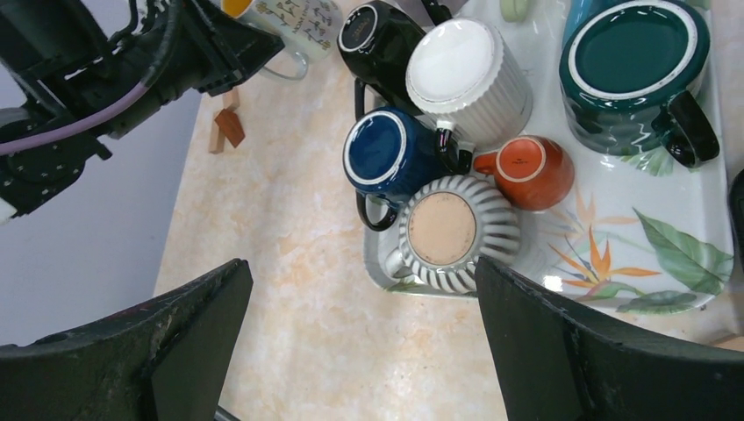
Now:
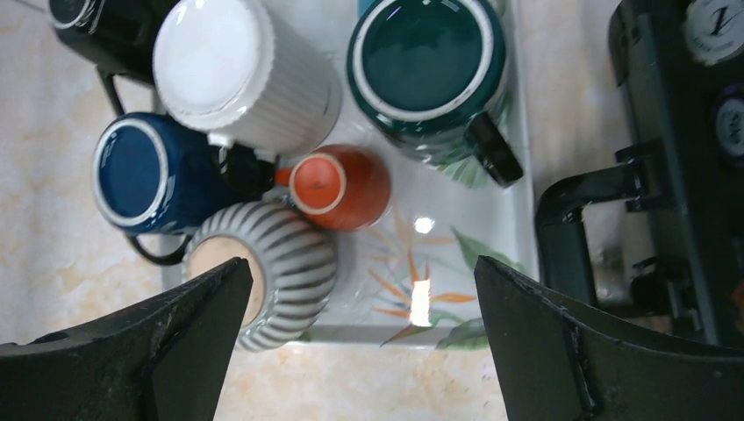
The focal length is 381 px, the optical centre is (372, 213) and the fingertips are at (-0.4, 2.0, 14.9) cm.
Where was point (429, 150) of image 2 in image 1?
[618, 136]
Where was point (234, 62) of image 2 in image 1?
[474, 63]
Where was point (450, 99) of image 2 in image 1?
[655, 82]
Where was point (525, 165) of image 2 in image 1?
[717, 151]
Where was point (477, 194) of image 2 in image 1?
[663, 179]
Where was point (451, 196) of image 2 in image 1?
[635, 181]
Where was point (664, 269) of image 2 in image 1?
out of view
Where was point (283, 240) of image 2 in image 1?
[489, 199]
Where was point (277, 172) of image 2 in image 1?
[474, 159]
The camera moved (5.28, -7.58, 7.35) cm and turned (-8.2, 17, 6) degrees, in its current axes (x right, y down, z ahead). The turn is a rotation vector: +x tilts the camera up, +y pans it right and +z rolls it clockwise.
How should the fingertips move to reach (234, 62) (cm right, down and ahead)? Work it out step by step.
Match in image 1: (474, 63)
Lens distortion: small
Corrected for the turn = (474, 63) rotated by (8.2, -17, -6) degrees = (342, -3)
Parallax in x = 342 − 234 = 108 px
Pixels from centre = 342 − 372 = -30 px
Depth = (focal length × move right − pixels from centre × move ahead) ÷ parallax = (381 × 5.28 − (-30) × 7.35) ÷ 108 = (2011.68 − (-220.5)) ÷ 108 = 2232.18 ÷ 108 = 20.7 cm
Right of the camera = (x − centre x) × depth ÷ focal length = (234 − 372) × 20.7 ÷ 381 = -7.5 cm
Down from the camera = (y − centre y) × depth ÷ focal length = (62 − 213) × 20.7 ÷ 381 = -8.2 cm
Offset = (right, down, depth) − fingertips = (-7.5, -8.2, 20.7) − (-0.4, 2.0, 14.9) = (-7.1, -10.2, 5.8) cm
Between the fingers? no
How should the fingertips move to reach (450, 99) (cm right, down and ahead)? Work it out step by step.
Match in image 1: (655, 82)
Lens distortion: small
Corrected for the turn = (655, 82) rotated by (8.2, -17, -6) degrees = (503, 21)
Parallax in y = 21 − 99 = -78 px
Pixels from centre = 21 − 213 = -192 px
Depth = (focal length × move down − pixels from centre × move ahead) ÷ parallax = (381 × (-7.58) − (-192) × 7.35) ÷ (-78) = (-2887.98 − (-1411.2)) ÷ (-78) = -1476.78 ÷ (-78) = 18.9 cm
Right of the camera = (x − centre x) × depth ÷ focal length = (450 − 372) × 18.9 ÷ 381 = 3.9 cm
Down from the camera = (y − centre y) × depth ÷ focal length = (99 − 213) × 18.9 ÷ 381 = -5.7 cm
Offset = (right, down, depth) − fingertips = (3.9, -5.7, 18.9) − (-0.4, 2.0, 14.9) = (4.3, -7.7, 4.0) cm
Between the fingers? no
